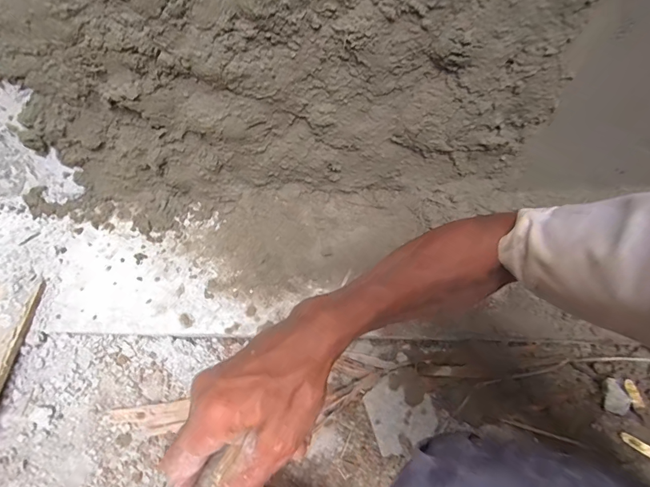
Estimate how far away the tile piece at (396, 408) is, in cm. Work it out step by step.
Edges: (382, 378), (408, 456)
Real size ≈ 13.4 cm
Size in the image = √((408 − 382)² + (456 − 378)²) = 82 px
Focal length ≈ 390 px
Distance = focal length × real size ÷ size in the image = 390 × 13.4 ÷ 82 = 63.7 cm
